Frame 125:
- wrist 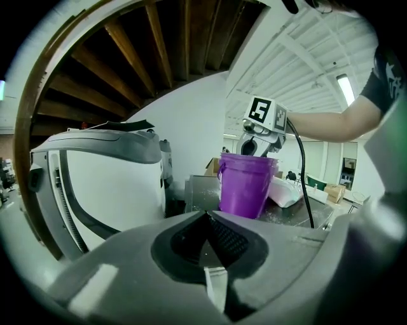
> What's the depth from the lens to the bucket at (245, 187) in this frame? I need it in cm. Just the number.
20.9
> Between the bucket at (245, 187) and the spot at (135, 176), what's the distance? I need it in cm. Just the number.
30.8
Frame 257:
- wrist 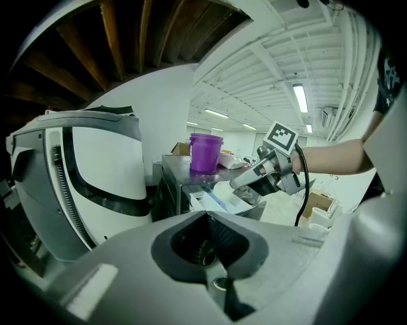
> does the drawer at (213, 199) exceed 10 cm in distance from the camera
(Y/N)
Y
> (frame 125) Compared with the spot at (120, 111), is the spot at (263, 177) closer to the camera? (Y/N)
Y
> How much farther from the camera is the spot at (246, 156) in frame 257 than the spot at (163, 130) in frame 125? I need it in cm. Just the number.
502.8
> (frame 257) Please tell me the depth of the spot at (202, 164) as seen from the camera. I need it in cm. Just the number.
42.9
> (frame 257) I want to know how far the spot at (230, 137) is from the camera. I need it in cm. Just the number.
680.1
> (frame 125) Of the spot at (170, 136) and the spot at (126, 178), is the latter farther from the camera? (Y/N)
N
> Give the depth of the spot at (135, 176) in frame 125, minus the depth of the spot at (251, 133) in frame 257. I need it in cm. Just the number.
-589.0
